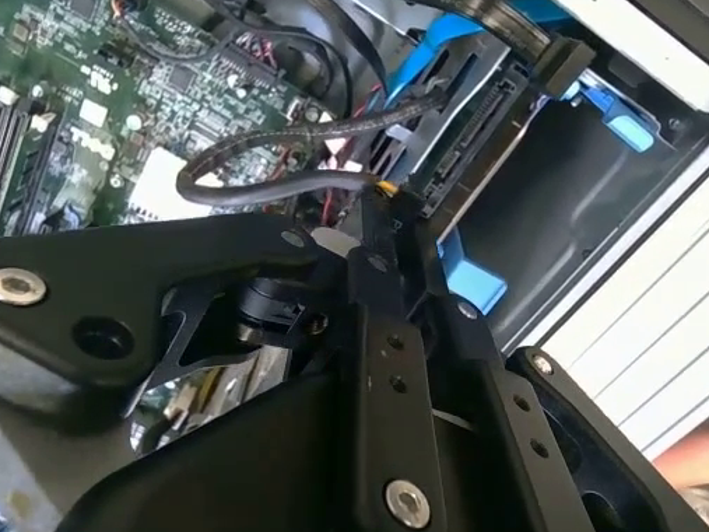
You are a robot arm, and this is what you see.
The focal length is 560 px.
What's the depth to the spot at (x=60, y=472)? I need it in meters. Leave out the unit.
0.066
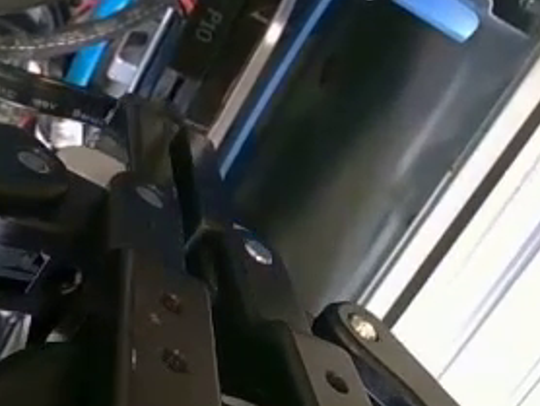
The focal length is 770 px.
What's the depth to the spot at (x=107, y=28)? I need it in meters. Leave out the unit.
0.184
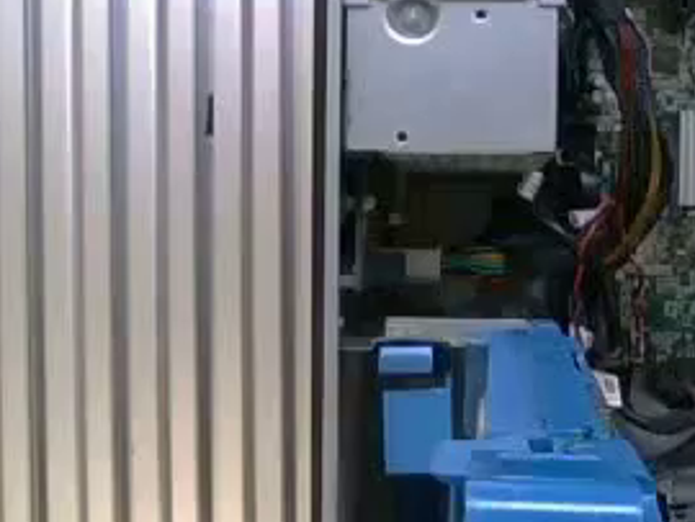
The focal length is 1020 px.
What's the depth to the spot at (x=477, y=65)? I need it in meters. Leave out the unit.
0.298
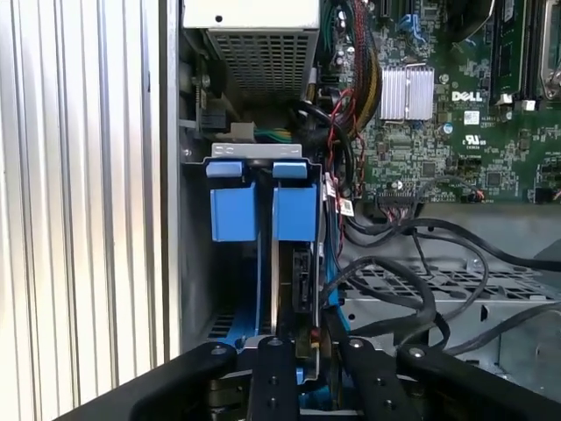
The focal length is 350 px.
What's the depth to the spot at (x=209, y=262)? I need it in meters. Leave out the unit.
0.230
